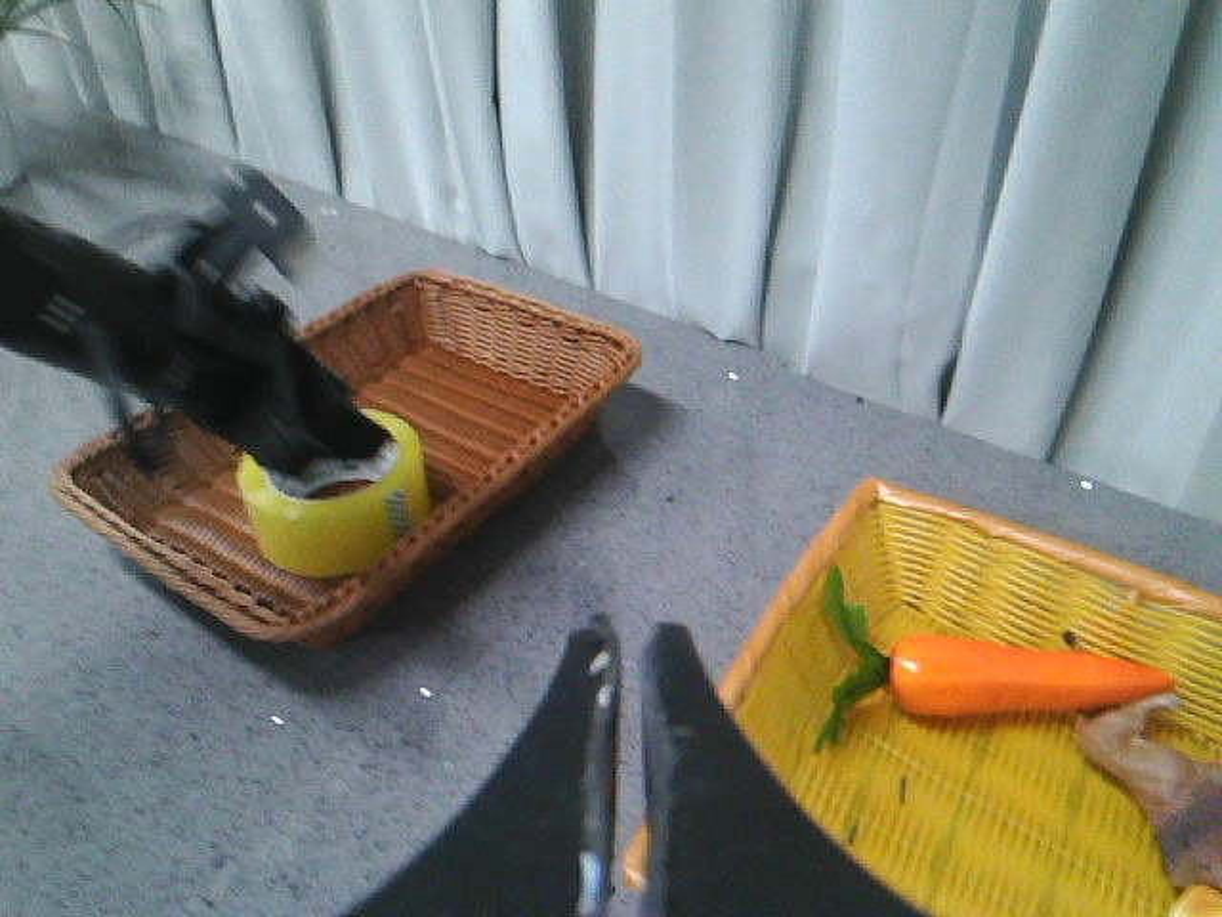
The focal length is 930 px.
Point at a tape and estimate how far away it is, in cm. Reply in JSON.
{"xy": [316, 535], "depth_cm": 54.7}
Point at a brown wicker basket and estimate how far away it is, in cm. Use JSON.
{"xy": [499, 373], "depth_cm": 74.0}
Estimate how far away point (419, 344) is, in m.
0.769
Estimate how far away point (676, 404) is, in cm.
72.5
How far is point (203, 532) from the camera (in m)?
0.606
